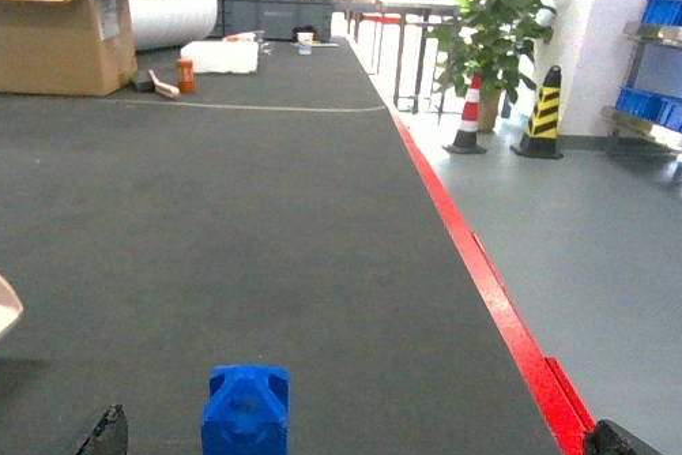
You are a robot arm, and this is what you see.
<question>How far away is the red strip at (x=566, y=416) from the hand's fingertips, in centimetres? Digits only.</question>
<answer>37.0</answer>
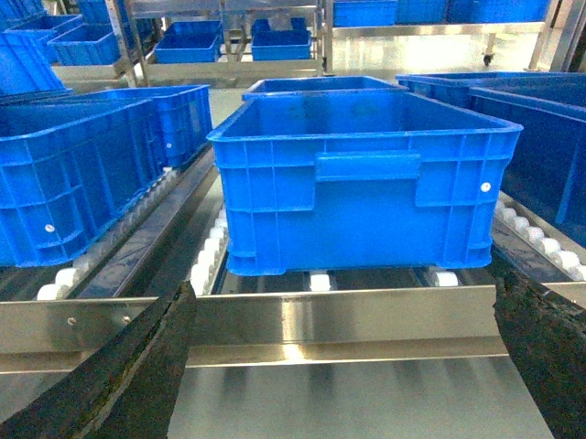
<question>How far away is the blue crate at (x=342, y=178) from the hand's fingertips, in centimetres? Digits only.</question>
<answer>26.6</answer>
